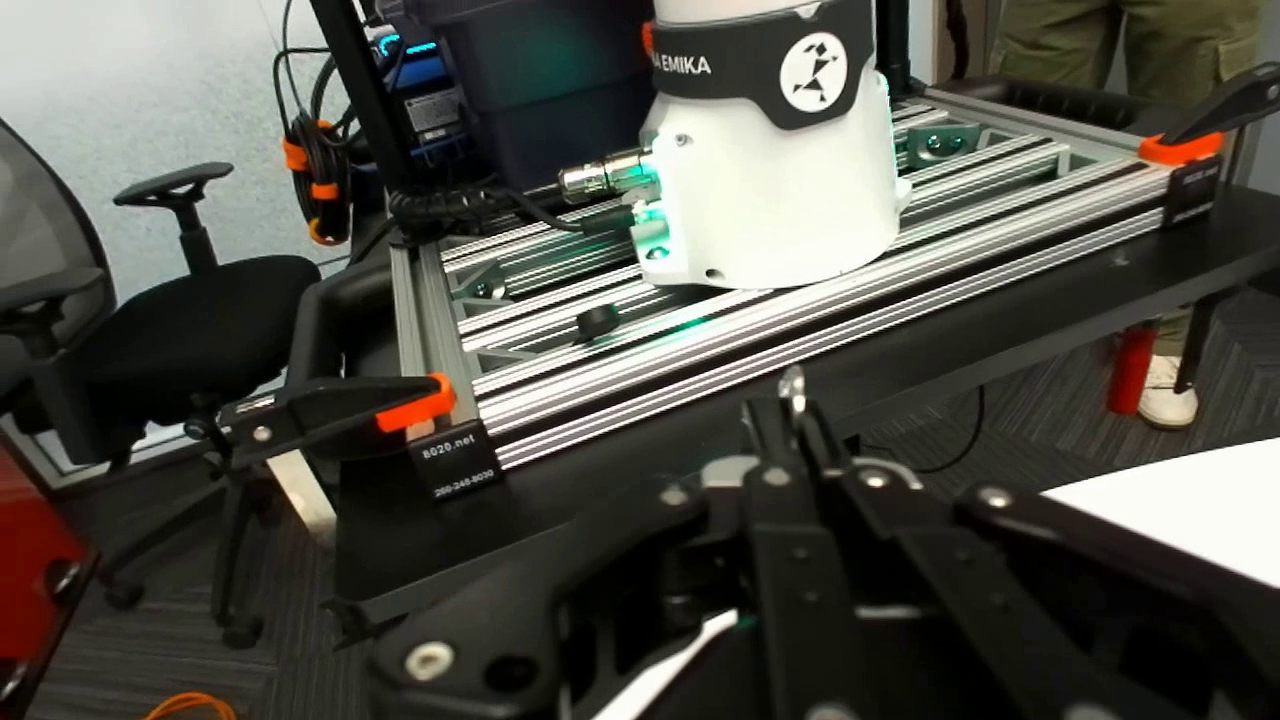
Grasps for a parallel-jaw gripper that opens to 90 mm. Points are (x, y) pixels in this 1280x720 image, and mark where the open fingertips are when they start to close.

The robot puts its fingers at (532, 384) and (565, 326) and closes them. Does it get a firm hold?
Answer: No

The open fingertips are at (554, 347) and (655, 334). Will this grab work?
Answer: Yes

